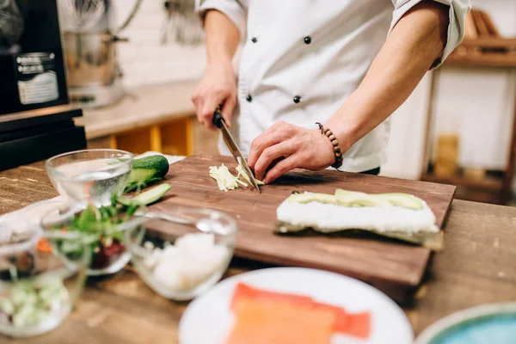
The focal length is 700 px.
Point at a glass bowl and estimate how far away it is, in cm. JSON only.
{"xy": [182, 250], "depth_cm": 69.9}
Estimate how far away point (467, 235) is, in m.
0.841
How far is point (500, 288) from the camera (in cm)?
72.4
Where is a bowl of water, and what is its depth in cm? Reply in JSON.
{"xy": [90, 175], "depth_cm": 87.8}
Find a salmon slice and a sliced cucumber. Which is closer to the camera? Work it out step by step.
Salmon slice: pixel (340, 314), depth ≈ 65.9 cm
Sliced cucumber: pixel (360, 199), depth ≈ 82.0 cm
Depths: 65.9 < 82.0
Answer: salmon slice
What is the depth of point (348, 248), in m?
0.762
